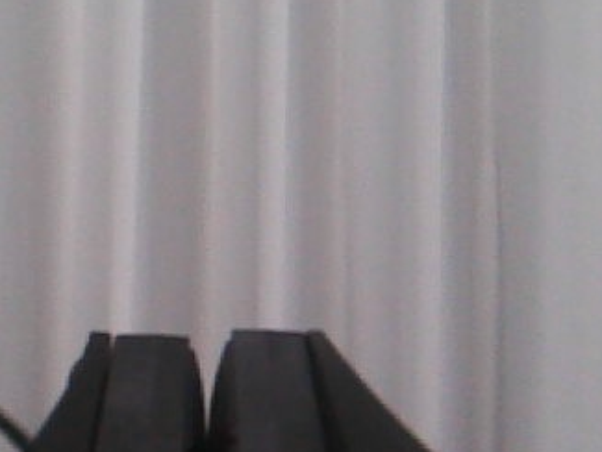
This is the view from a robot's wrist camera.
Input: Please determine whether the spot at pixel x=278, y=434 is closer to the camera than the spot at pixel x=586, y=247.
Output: Yep
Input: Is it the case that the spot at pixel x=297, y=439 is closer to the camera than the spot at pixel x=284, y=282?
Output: Yep
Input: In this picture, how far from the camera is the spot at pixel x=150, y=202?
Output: About 796 mm from the camera.
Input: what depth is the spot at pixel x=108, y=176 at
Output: Roughly 794 mm.
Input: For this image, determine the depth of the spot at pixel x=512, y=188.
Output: Roughly 838 mm from the viewpoint.
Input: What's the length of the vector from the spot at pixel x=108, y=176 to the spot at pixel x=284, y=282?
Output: About 183 mm, straight-line.
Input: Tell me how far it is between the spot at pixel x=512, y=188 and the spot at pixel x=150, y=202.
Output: Roughly 323 mm.
